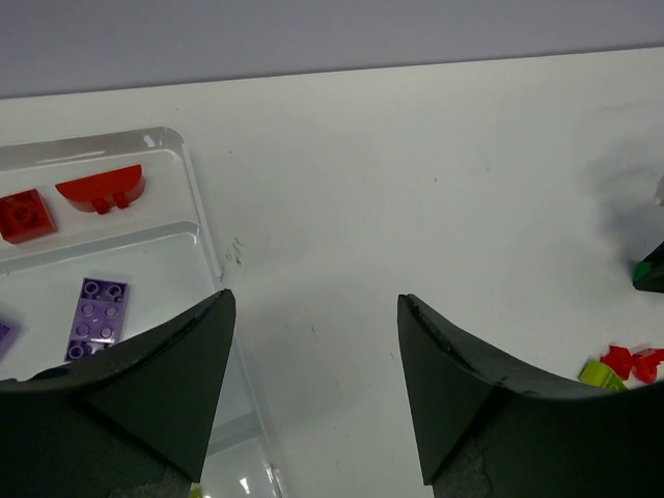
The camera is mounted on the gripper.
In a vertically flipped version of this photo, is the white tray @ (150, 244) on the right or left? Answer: left
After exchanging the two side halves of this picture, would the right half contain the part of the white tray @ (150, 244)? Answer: yes
